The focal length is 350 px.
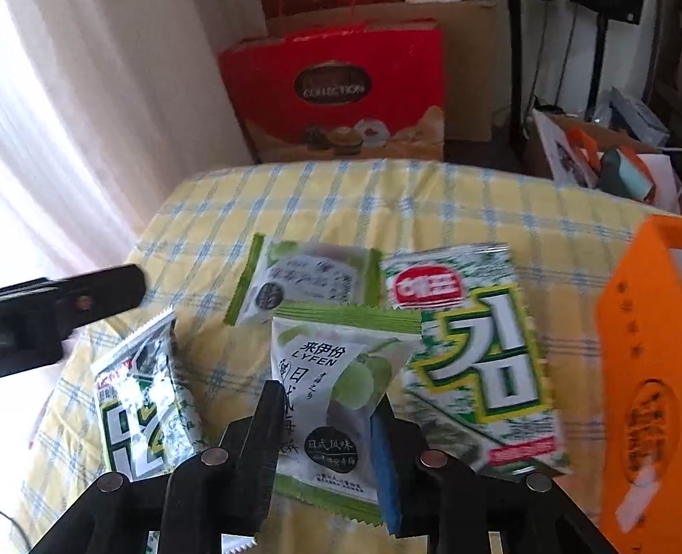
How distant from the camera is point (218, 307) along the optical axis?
212mm

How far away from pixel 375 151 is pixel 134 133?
1.231 ft

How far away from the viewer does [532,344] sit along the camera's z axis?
14.9 centimetres

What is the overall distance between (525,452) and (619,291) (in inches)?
3.67

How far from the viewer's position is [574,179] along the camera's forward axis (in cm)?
45.6

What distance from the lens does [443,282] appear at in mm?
182

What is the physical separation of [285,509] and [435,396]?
84 mm

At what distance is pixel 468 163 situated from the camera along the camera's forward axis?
549 millimetres

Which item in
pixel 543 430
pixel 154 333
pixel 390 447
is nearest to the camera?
pixel 390 447

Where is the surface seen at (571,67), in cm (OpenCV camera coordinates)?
(60.1, -54.9, 64.4)

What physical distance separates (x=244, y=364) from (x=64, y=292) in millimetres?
111

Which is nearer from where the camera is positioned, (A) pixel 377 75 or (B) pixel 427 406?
(B) pixel 427 406

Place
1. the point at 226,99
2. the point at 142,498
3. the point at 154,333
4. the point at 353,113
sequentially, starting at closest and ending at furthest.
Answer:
the point at 142,498
the point at 154,333
the point at 226,99
the point at 353,113

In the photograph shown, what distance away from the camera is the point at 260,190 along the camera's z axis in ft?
0.92

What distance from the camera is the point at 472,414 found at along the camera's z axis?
0.14 m

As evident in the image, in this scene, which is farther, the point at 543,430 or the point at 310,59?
the point at 310,59

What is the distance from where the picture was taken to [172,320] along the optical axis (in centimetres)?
19.2

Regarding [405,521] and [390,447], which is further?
[390,447]

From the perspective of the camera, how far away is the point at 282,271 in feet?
0.65

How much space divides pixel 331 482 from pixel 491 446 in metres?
0.07

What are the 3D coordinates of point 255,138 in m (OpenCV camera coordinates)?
(-0.144, -0.240, 0.560)

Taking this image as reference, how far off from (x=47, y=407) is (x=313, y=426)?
23.9 cm

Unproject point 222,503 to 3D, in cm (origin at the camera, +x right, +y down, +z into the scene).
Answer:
(-2.5, 4.8, 6.0)
